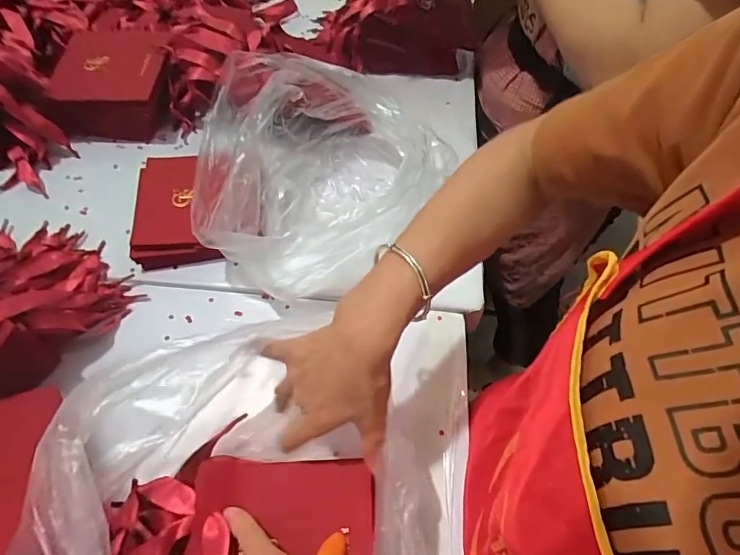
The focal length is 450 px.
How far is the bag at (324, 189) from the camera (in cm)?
51.3
